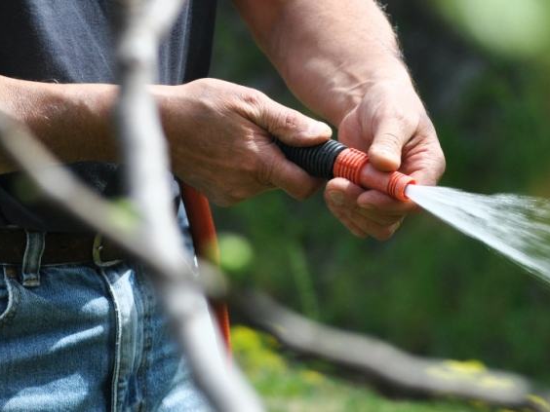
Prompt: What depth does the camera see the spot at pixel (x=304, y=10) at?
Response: 161.7 cm.

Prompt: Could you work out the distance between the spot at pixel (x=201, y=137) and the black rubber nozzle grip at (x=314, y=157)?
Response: approx 10.0 cm

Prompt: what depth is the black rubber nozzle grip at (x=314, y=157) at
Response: About 138.0 cm from the camera.

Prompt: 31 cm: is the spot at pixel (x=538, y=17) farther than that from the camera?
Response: Yes

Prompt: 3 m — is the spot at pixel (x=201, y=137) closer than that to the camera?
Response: Yes

